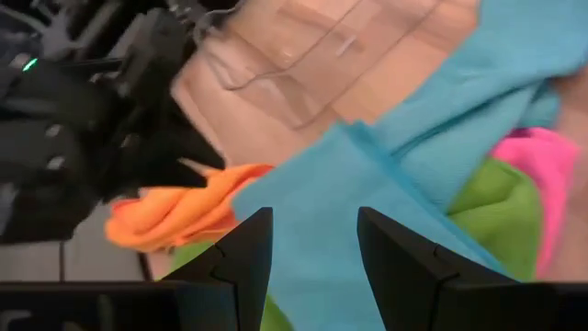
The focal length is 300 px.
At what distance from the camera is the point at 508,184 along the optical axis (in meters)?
0.193

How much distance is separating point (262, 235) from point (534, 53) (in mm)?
269

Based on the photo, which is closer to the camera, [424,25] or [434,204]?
[434,204]

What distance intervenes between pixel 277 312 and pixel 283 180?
113 mm

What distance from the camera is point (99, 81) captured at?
189 millimetres

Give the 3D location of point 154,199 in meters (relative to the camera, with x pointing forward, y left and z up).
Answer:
(0.390, 0.178, -0.043)

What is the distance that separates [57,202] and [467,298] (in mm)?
172

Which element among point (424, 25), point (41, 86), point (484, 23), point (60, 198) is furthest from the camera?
point (424, 25)

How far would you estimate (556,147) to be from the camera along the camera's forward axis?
0.626 ft

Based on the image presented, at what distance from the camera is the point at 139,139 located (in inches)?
7.85

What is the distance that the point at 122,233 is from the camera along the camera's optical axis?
40.3 cm

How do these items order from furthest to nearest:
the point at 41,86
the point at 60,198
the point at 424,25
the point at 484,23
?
1. the point at 424,25
2. the point at 484,23
3. the point at 41,86
4. the point at 60,198

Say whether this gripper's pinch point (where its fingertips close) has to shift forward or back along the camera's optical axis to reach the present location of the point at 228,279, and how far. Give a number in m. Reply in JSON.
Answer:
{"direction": "back", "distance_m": 0.051}

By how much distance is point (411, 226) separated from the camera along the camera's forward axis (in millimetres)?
198

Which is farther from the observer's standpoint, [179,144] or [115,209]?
[115,209]

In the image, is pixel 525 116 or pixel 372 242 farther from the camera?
pixel 525 116

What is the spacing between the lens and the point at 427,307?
0.064 metres

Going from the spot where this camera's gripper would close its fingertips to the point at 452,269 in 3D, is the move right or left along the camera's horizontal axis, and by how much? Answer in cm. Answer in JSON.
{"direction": "right", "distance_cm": 2.4}

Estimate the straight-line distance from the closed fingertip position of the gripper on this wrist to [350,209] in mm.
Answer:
116

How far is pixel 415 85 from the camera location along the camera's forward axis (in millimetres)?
298

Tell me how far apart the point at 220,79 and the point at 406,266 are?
481mm

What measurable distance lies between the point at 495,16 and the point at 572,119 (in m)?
0.111

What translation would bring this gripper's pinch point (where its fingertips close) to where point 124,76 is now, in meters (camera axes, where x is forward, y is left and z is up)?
(0.047, 0.098, 0.066)

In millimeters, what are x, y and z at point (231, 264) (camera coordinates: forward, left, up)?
(65, 13, -21)

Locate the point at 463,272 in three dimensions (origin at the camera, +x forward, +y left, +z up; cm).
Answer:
(6.1, -3.6, -2.2)

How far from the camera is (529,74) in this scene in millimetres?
217

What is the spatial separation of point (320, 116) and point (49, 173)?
0.265 m
